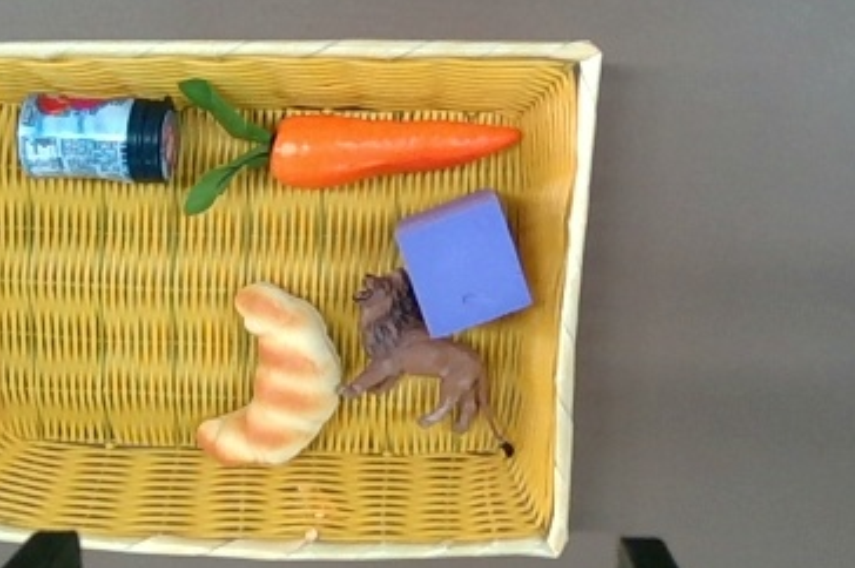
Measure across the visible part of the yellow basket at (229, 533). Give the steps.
True size ~ 29.1 cm
Edge pixels: (231, 43), (231, 555)
Size in the image = 555 - 43 = 512 px
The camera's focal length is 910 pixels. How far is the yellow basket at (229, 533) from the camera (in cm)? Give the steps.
Depth = focal length * true size / size in the image = 910 * 29.1 / 512 = 51.7 cm
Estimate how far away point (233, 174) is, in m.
0.547
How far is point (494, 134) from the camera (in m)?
0.524
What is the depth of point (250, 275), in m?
0.559
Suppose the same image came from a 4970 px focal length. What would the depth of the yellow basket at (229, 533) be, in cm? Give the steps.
Depth = focal length * true size / size in the image = 4970 * 29.1 / 512 = 282.5 cm
